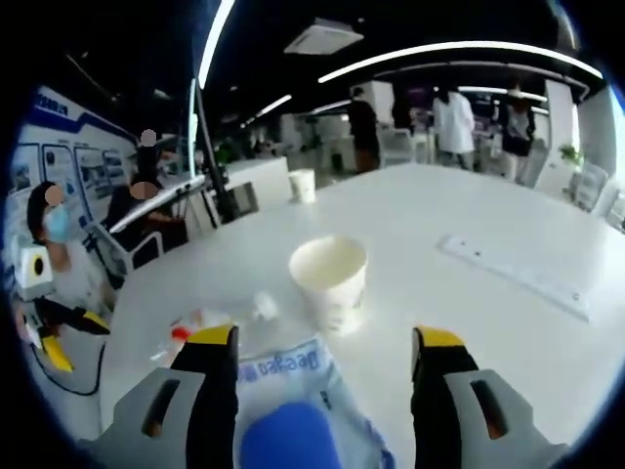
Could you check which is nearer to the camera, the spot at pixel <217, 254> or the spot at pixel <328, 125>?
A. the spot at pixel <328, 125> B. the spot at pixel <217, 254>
B
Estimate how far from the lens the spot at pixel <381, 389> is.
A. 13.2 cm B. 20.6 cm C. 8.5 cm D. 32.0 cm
A
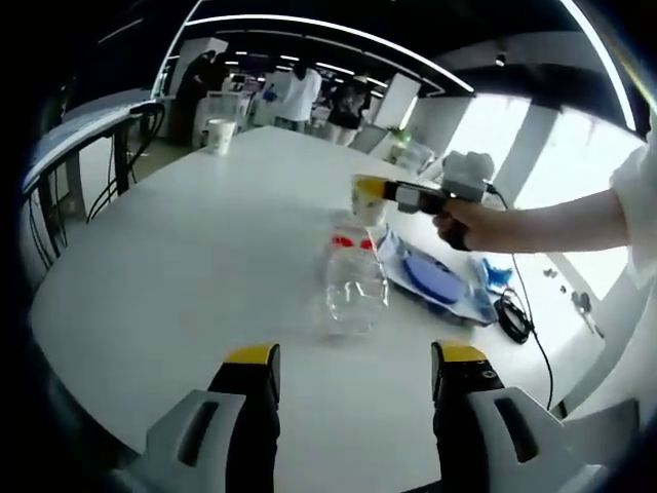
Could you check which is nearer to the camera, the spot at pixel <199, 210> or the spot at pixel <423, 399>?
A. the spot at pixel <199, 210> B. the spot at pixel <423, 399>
B
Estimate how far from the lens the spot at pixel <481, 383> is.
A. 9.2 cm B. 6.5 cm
B
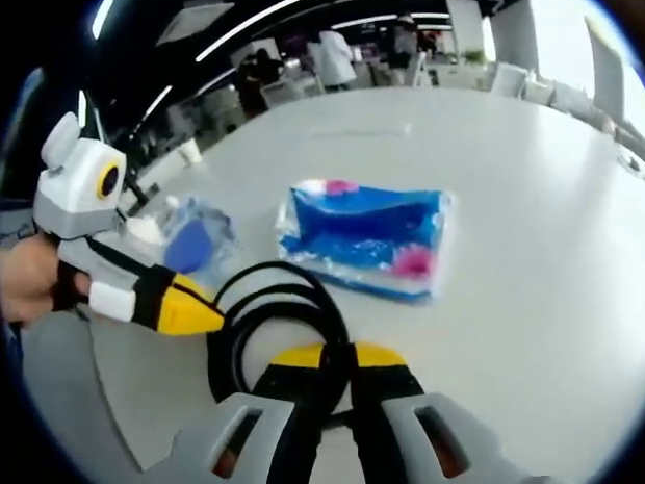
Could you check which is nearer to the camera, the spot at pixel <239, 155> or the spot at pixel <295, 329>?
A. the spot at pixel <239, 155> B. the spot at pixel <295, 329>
B
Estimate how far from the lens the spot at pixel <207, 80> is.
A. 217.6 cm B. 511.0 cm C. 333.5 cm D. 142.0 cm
C
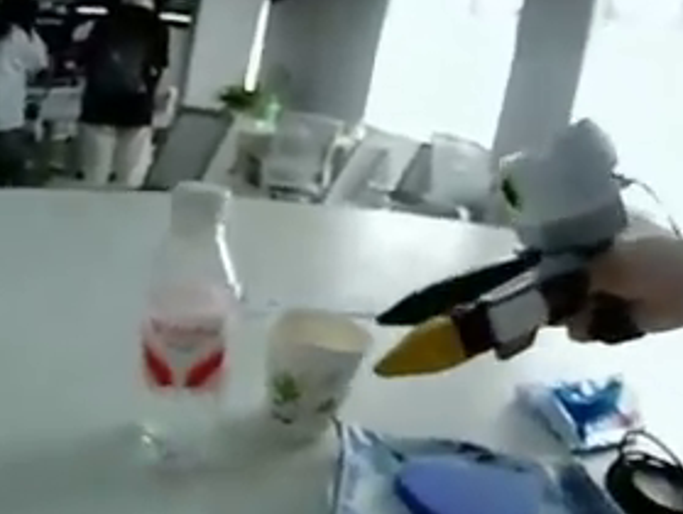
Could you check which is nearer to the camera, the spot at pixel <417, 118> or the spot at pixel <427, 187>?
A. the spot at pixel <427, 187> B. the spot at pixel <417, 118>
A
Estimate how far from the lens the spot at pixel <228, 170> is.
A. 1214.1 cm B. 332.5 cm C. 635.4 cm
B
